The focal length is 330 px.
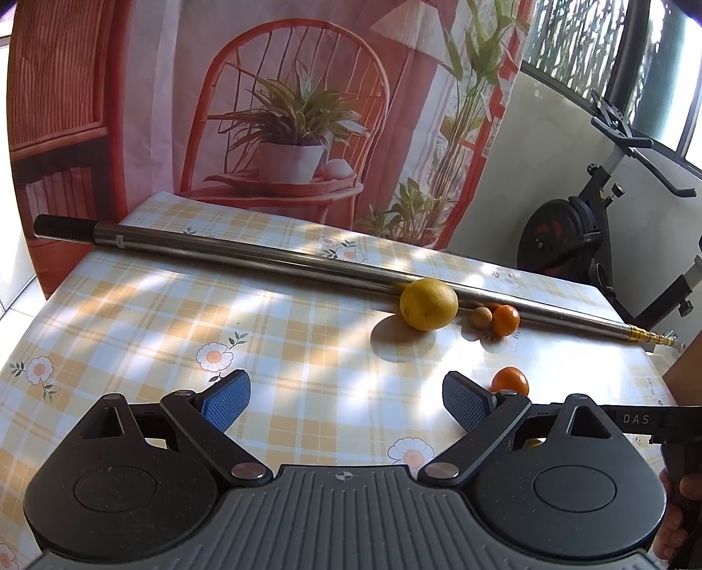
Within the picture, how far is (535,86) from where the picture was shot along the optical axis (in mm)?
1018

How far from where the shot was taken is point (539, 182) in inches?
50.27

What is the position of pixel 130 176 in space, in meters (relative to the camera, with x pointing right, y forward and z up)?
(-0.342, 0.417, 0.193)

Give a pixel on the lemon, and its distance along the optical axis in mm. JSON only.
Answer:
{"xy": [429, 304], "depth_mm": 303}

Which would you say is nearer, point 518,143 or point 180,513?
point 180,513

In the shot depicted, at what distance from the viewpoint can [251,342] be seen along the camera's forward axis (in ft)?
0.885

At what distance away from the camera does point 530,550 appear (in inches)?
1.38

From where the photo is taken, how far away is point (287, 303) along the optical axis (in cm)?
31.8

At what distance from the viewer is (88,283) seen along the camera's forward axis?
264 mm

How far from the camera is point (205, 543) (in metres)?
0.038

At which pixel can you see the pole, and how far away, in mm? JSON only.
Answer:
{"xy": [263, 259], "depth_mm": 332}

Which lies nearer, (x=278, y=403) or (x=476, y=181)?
(x=278, y=403)

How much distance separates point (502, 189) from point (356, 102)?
1030mm

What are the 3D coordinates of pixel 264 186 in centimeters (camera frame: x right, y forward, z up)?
(-15.2, 58.7, 21.1)

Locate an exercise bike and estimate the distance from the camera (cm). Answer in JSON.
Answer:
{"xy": [571, 233], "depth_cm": 104.2}

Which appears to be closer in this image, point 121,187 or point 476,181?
point 121,187

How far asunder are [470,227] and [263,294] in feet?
4.384

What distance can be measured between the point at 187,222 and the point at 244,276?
0.464 feet

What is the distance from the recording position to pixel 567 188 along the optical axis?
1262mm

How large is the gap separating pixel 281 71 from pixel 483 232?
1257mm
